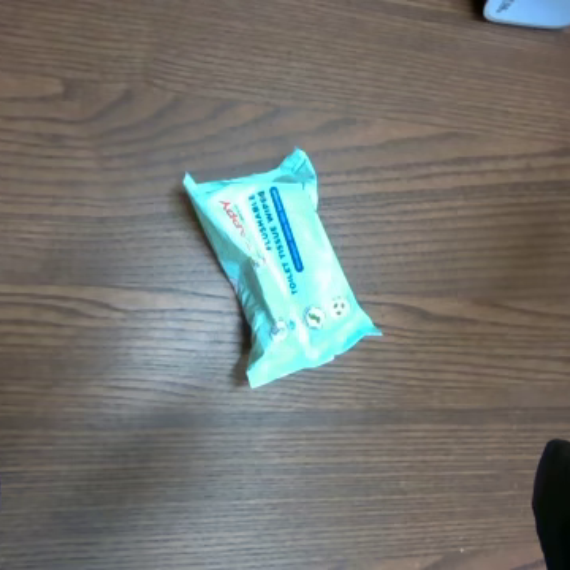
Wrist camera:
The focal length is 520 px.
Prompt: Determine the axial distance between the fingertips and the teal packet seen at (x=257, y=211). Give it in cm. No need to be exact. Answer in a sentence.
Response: Projected onto the approach axis, the distance from the fingertips to the teal packet seen at (x=257, y=211) comes to 20 centimetres.

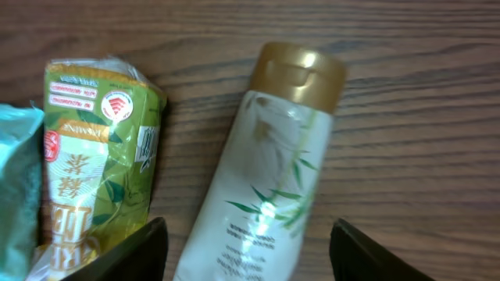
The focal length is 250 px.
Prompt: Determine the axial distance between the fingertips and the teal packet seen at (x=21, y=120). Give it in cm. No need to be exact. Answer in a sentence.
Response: Projected onto the approach axis, the distance from the fingertips to the teal packet seen at (x=21, y=120) comes to 7 centimetres.

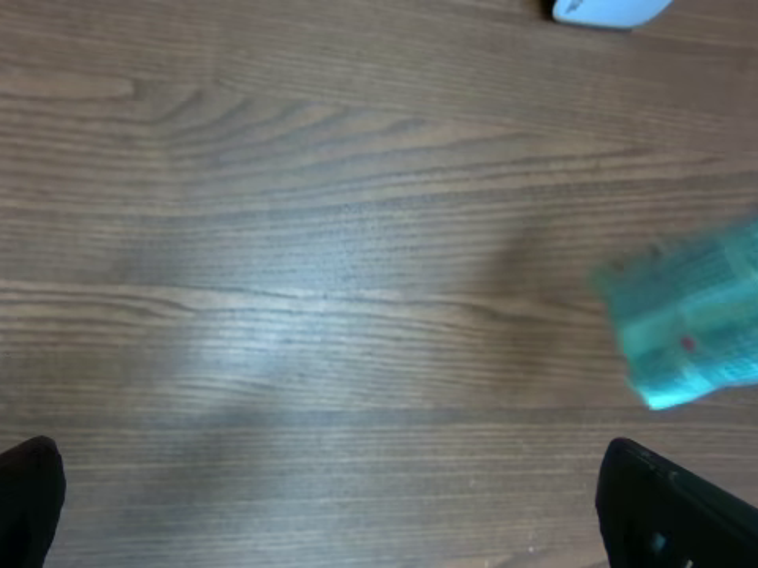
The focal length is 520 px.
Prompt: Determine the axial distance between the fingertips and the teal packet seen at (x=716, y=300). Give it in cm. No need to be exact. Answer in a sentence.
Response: Projected onto the approach axis, the distance from the fingertips to the teal packet seen at (x=716, y=300) comes to 12 centimetres.

